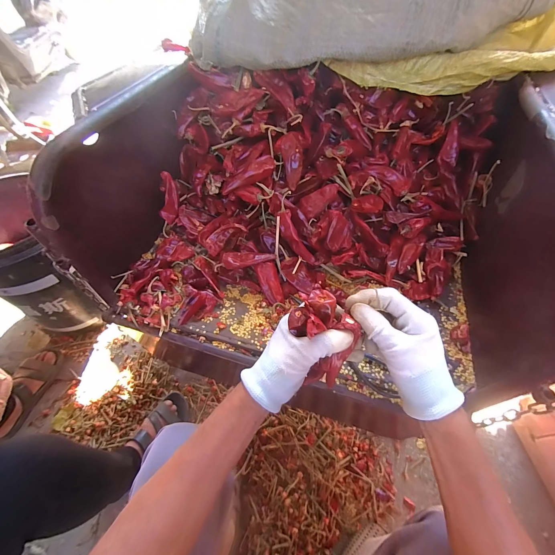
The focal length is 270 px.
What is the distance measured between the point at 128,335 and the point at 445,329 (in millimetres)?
816

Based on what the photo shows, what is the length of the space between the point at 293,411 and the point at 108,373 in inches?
20.78

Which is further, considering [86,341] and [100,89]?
[86,341]

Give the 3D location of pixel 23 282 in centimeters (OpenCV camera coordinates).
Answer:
(-56.7, 1.2, 61.1)

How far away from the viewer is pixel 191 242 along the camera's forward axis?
1.630 ft

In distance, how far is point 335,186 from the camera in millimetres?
388

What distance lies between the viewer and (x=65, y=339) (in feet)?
2.639

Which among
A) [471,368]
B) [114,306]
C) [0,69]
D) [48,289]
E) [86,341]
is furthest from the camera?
[0,69]

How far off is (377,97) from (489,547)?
1.828 ft

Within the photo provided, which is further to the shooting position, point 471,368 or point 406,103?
point 406,103

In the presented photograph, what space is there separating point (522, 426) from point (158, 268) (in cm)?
91.5

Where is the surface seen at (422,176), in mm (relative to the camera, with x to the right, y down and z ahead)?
(254, -178, 479)

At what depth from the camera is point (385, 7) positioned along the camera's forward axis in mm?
345

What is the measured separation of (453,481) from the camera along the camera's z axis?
0.256m

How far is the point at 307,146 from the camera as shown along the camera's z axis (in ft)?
1.517

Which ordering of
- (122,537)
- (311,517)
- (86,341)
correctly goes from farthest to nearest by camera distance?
1. (86,341)
2. (311,517)
3. (122,537)

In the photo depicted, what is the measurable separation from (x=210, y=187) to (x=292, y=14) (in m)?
0.269

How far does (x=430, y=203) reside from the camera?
0.427 m

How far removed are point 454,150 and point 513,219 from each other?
0.157 m

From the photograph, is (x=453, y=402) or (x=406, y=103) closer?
(x=453, y=402)

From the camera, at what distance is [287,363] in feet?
0.912

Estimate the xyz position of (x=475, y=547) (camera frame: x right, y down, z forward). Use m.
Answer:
(0.176, 0.240, 0.243)

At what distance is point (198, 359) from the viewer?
0.809 meters
